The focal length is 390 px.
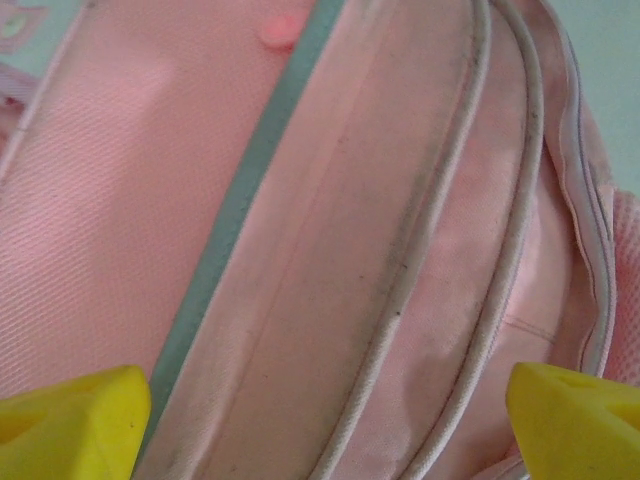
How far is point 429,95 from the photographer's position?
0.388ft

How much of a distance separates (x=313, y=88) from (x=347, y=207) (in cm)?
4.1

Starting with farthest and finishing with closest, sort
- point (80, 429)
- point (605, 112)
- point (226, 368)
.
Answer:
point (605, 112), point (226, 368), point (80, 429)

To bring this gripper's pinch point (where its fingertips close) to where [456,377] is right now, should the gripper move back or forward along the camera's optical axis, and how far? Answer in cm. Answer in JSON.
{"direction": "forward", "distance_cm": 2.9}

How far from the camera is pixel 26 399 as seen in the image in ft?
0.243

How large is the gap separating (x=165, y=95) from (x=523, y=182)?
0.422ft

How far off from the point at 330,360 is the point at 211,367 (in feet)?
0.111

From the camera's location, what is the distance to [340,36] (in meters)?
0.126

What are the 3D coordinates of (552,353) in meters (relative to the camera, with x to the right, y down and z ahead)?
(0.085, 0.042, 0.143)

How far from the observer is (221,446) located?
108 millimetres

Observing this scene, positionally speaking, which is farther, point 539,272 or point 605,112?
point 605,112

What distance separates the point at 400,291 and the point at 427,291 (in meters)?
0.022

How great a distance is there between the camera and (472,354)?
0.120 meters

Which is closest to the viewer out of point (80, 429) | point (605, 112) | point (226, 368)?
point (80, 429)

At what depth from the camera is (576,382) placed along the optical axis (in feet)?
0.256

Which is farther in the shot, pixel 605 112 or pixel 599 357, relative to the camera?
pixel 605 112

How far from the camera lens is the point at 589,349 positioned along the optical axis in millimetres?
138

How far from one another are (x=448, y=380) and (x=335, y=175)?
73 millimetres

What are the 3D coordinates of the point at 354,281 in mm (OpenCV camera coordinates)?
(9, 12, 108)

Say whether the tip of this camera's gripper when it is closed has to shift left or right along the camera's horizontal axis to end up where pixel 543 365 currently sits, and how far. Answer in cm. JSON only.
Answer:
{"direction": "right", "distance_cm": 4.8}

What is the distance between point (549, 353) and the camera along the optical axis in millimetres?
143

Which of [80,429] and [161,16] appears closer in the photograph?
[80,429]

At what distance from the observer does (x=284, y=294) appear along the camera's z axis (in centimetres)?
11.3

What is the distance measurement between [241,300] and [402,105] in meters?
0.075

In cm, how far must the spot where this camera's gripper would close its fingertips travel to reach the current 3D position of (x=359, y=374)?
1.3

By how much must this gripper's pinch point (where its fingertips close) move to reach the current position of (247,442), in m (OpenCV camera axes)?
(-0.022, 0.021, 0.013)

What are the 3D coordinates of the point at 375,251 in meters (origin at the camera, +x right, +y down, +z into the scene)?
(0.015, 0.003, 0.109)
